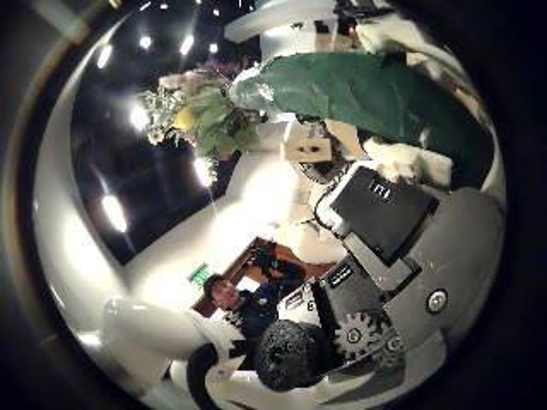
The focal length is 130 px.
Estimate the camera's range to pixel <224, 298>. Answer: 66.6 cm
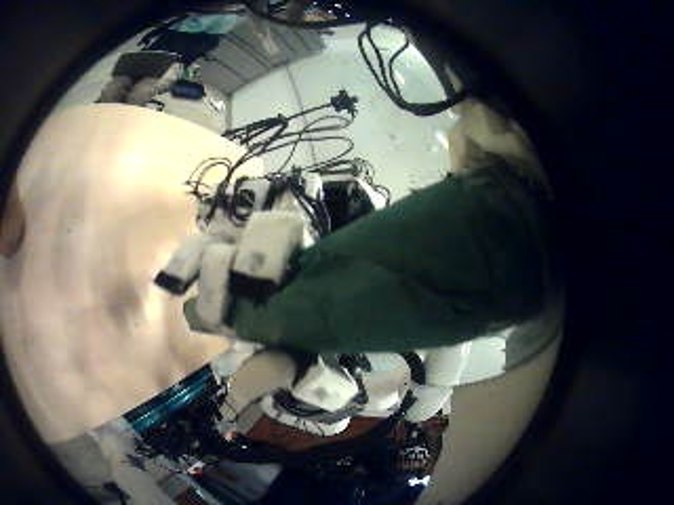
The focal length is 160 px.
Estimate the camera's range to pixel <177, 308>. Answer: 35.5 cm
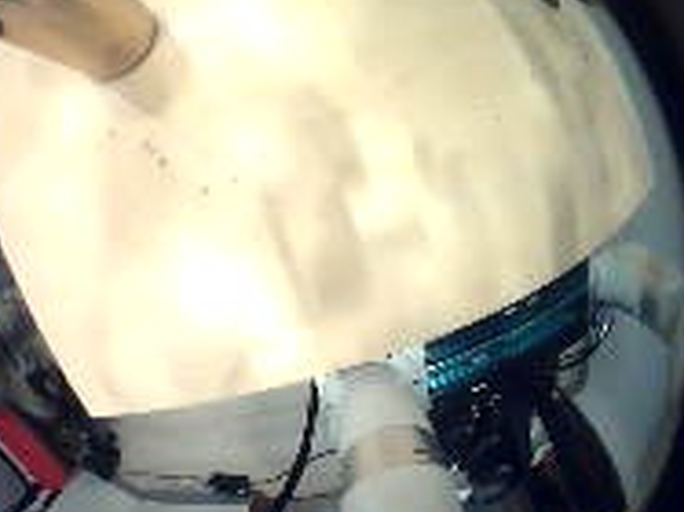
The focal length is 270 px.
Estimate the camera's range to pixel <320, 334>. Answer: 27.9 cm
